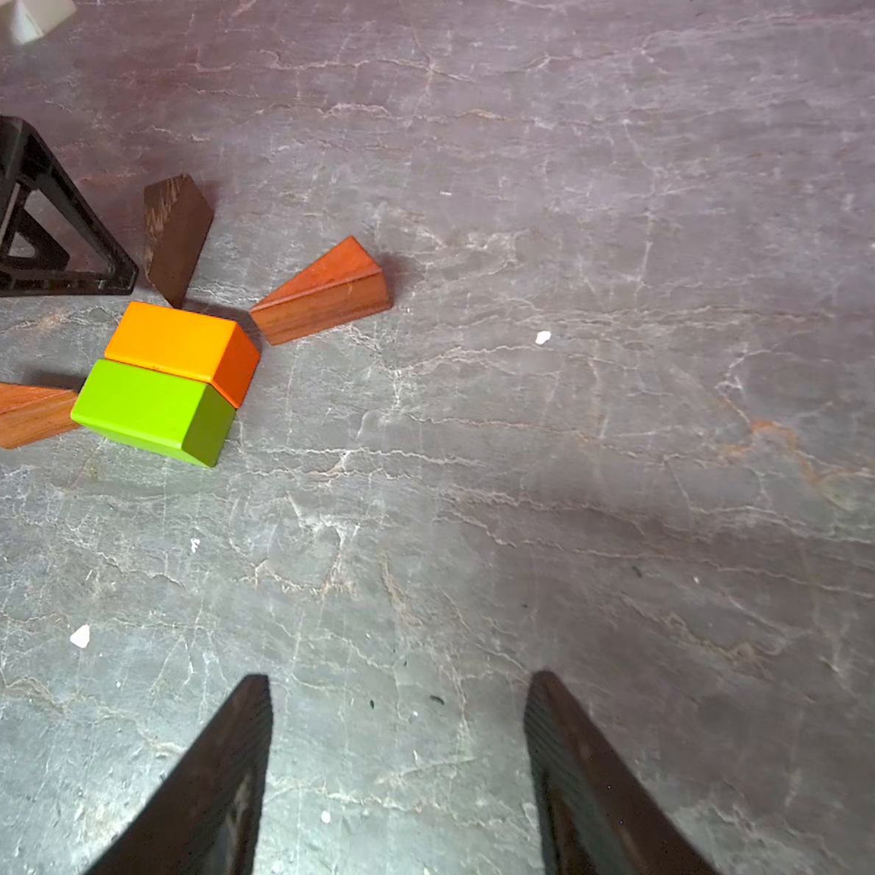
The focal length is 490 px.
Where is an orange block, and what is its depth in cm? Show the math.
Position in the image: (192, 345)
Opposite edges: (121, 321), (254, 372)
Size in the image = √((254 - 121)² + (372 - 321)²) = 142 px
Physical size ≈ 6.6 cm
Distance from the camera = focal length × physical size / size in the image = 490 × 6.6 / 142 = 22.8 cm
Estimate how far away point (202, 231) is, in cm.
28.3
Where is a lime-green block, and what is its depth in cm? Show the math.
Position in the image: (158, 412)
Opposite edges: (81, 389), (228, 431)
Size in the image = √((228 - 81)² + (431 - 389)²) = 153 px
Physical size ≈ 6.7 cm
Distance from the camera = focal length × physical size / size in the image = 490 × 6.7 / 153 = 21.5 cm
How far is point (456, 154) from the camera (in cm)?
28.1
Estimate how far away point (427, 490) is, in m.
0.215
